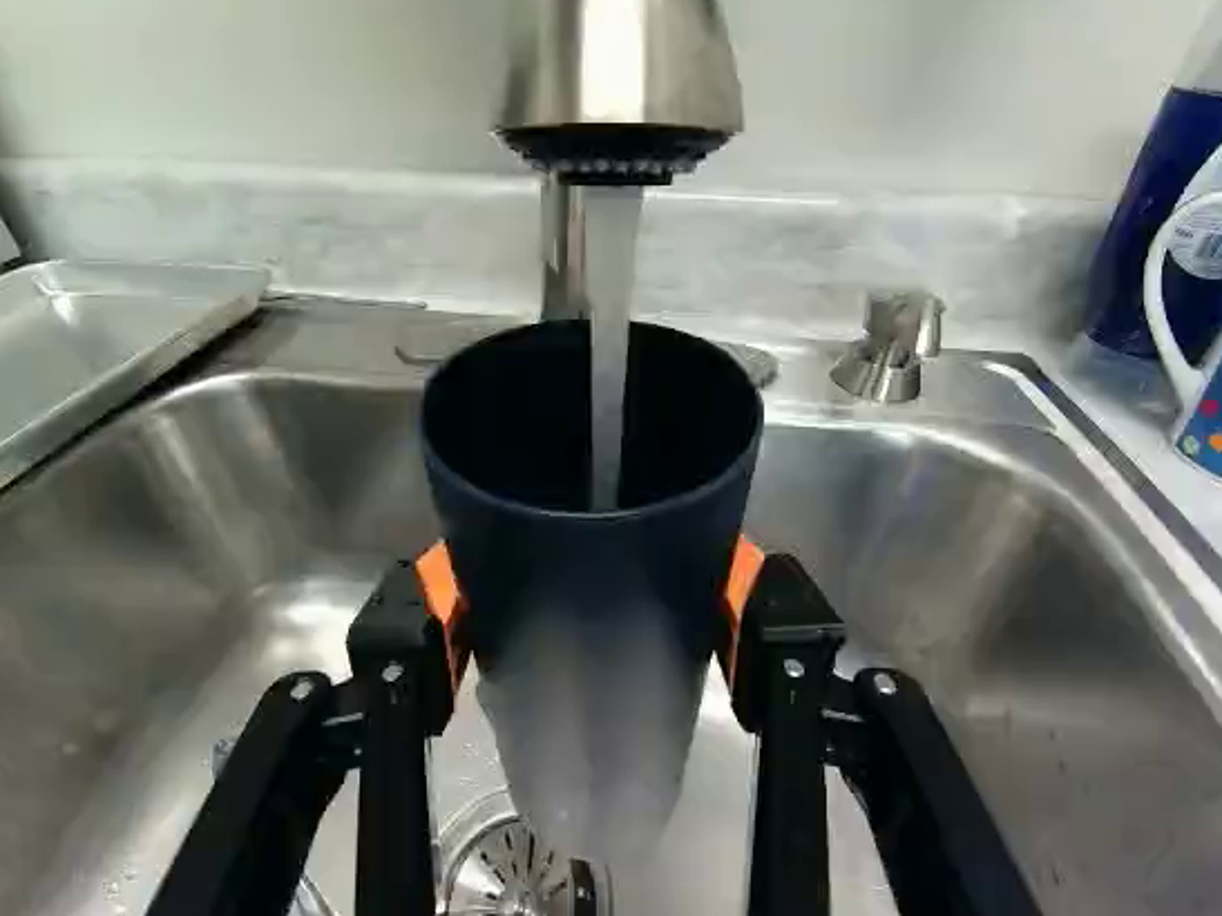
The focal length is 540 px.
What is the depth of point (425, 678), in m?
0.125
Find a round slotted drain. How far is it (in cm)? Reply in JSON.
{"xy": [519, 897], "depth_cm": 31.2}
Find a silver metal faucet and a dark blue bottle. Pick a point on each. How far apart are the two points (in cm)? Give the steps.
Silver metal faucet: at (876, 371), depth: about 33.0 cm
Dark blue bottle: at (1156, 184), depth: about 28.1 cm
Difference across the image: about 16.3 cm
Depth difference = 33.0 - 28.1 = 4.9 cm
Distance = sqrt(difference across the image^2 + depth difference^2) = sqrt(16.3^2 + 4.9^2) = 17.0 cm
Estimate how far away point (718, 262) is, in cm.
39.7
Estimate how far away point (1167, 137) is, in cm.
27.0
